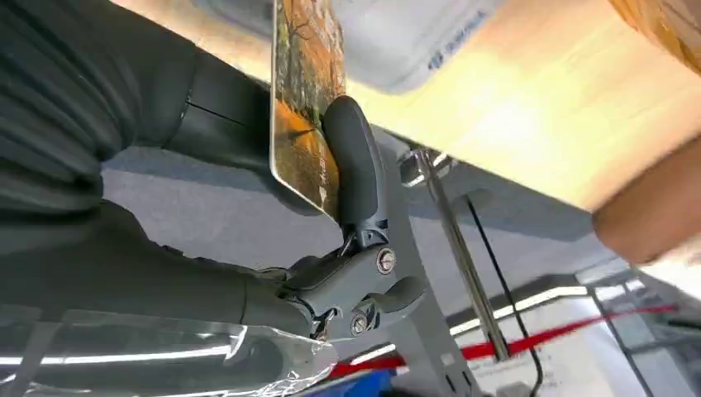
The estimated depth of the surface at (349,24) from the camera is 16 centimeters.
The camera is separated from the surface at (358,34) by 16 centimeters.
